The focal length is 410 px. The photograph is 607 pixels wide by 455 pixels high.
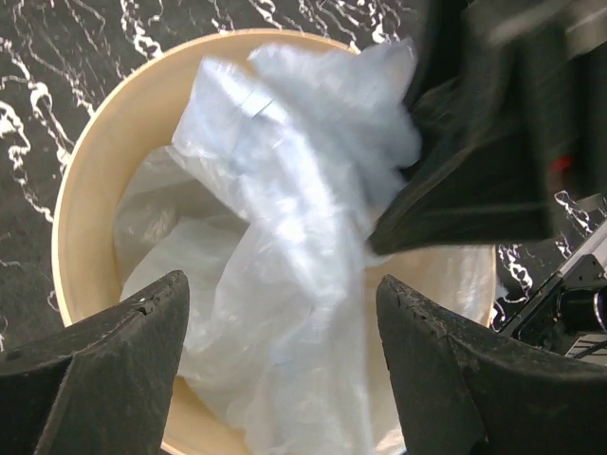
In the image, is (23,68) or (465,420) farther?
(23,68)

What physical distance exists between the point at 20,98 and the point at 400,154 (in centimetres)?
40.3

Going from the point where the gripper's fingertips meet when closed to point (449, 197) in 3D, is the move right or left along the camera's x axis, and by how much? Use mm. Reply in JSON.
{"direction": "right", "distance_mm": 68}

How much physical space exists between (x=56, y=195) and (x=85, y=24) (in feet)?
0.660

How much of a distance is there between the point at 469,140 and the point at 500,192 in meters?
0.035

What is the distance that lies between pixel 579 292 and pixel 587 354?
0.098 m

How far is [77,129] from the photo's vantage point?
41.3cm

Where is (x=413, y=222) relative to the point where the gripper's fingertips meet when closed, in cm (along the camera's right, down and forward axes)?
(5.6, -2.1, 3.2)

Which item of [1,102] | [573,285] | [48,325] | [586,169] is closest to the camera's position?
[586,169]

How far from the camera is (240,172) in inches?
6.94

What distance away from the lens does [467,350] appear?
0.078 meters

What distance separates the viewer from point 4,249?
367 mm

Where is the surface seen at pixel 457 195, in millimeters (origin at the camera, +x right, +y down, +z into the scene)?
(62, -13, 168)

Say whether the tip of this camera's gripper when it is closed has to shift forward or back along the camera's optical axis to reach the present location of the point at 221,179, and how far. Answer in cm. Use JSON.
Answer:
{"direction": "forward", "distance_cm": 3.1}

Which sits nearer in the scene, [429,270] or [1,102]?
[429,270]

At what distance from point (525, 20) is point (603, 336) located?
600 millimetres

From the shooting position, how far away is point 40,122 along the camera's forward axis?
404 mm

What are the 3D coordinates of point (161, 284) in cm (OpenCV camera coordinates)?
(-4.3, 1.7, 12.2)

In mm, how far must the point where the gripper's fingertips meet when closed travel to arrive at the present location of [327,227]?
37

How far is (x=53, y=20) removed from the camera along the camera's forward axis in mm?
432

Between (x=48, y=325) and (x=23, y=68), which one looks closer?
(x=48, y=325)

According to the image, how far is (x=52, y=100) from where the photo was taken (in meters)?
0.412

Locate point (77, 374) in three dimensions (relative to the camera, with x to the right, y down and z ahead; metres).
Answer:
(-0.039, 0.025, 0.068)

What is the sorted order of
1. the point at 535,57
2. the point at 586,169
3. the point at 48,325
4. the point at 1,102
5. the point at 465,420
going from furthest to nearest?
1. the point at 1,102
2. the point at 48,325
3. the point at 586,169
4. the point at 535,57
5. the point at 465,420

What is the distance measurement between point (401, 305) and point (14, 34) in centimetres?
49.9

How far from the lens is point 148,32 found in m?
0.466

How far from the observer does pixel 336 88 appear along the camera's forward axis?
185 millimetres
